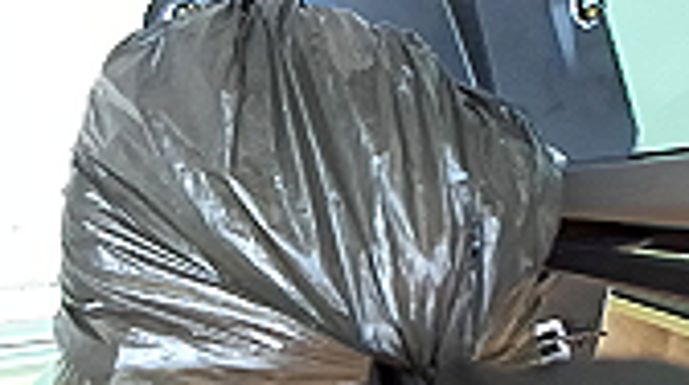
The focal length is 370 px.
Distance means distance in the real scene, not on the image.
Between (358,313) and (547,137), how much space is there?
49.5 cm

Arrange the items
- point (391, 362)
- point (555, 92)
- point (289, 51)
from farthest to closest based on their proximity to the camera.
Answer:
point (555, 92) > point (289, 51) > point (391, 362)

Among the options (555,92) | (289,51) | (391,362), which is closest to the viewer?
(391,362)

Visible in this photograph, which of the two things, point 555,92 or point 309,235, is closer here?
point 309,235

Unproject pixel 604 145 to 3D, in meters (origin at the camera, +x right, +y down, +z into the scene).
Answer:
(0.375, -0.068, 0.535)

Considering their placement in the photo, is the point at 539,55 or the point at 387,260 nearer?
the point at 387,260

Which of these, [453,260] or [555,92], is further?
[555,92]

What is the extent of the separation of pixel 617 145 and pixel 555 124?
10.5cm

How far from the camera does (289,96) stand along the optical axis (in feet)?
0.48

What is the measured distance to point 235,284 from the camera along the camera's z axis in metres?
0.13

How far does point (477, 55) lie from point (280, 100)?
1.498 ft

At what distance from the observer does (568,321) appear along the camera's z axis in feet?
1.59

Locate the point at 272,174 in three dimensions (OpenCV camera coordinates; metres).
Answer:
(-0.026, -0.007, 0.136)

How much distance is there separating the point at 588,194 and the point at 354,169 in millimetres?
141

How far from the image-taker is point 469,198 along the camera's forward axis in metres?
0.14

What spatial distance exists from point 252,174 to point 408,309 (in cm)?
7.2

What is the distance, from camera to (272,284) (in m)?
0.13

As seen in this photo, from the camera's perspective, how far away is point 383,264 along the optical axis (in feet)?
0.41

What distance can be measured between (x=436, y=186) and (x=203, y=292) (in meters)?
0.09

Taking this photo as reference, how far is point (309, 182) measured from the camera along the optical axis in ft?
0.44

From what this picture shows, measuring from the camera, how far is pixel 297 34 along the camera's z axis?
156mm

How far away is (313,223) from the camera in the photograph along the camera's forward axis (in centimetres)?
13.0

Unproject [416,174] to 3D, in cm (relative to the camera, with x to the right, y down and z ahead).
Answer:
(2.6, -0.7, 13.5)
